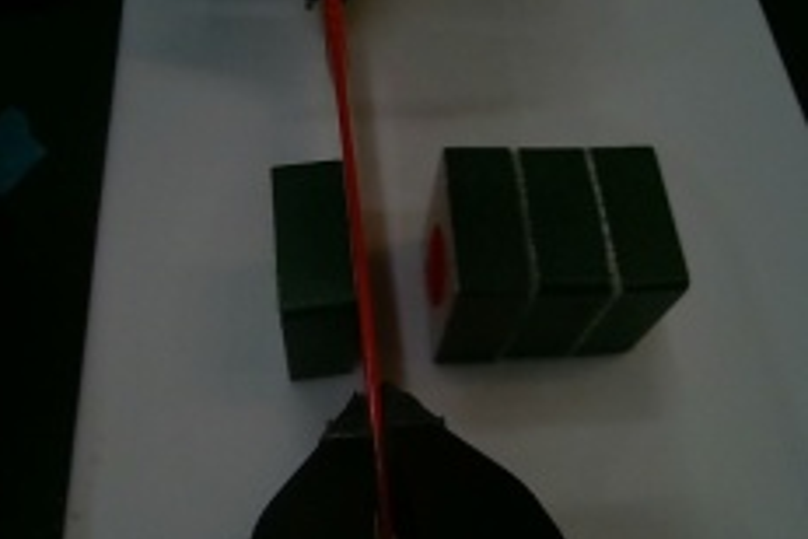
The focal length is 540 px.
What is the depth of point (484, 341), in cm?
16.5
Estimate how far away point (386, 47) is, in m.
0.223
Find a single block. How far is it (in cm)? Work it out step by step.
Pixel: (327, 267)
Endpoints: (279, 274), (349, 267)
Apparent size = √((349 − 279)² + (274 − 267)²) = 70 px
True size ≈ 1.9 cm
Distance from the camera = focal length × true size / apparent size = 540 × 1.9 / 70 = 14.7 cm
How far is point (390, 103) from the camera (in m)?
0.214
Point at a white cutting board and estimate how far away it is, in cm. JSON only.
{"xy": [194, 92], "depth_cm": 21.4}
